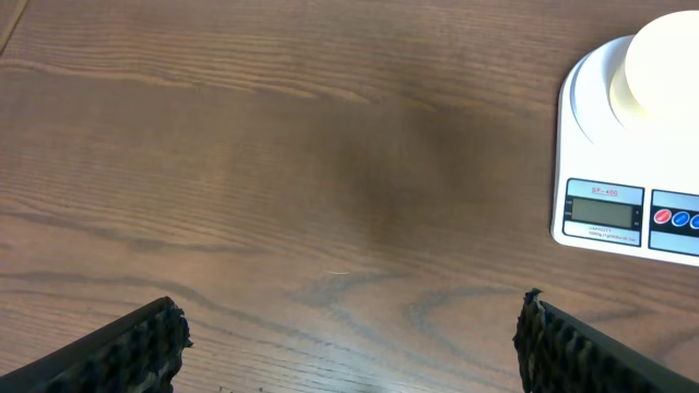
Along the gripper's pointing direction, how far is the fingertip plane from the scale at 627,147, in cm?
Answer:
24.5 cm
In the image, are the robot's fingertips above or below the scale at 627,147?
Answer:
below
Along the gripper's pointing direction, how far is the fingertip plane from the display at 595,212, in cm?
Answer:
21.5 cm
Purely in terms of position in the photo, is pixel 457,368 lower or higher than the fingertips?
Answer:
lower
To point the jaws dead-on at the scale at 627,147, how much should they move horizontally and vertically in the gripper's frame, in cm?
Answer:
25.7 cm to the right, 3.1 cm down
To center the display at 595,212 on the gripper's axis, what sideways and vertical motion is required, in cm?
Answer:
22.5 cm to the right, 8.4 cm down
